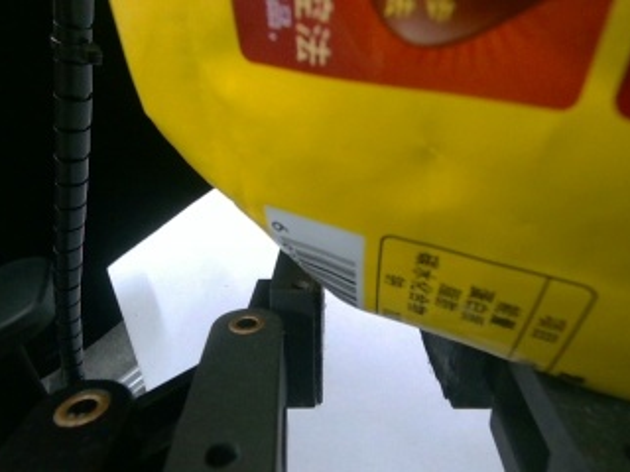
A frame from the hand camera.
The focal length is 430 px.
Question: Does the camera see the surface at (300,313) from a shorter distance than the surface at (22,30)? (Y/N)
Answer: Y

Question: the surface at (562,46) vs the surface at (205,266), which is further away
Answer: the surface at (205,266)

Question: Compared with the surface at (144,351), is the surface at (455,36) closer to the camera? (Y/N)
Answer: Y

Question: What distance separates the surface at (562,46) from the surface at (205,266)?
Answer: approx. 363 mm

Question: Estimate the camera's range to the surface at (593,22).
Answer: approx. 35 mm

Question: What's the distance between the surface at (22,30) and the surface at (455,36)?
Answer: approx. 1000 mm

